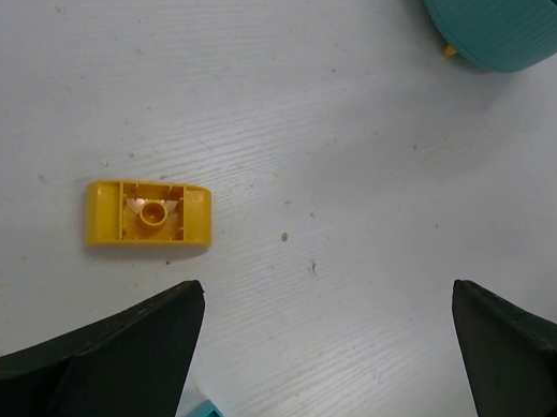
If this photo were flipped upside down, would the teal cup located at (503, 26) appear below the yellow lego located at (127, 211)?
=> Yes
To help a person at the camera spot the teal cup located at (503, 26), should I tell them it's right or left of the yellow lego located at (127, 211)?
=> Right
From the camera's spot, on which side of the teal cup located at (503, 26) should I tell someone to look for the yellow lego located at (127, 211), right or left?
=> Left
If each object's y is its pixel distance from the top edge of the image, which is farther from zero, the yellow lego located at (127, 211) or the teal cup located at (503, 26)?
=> The yellow lego
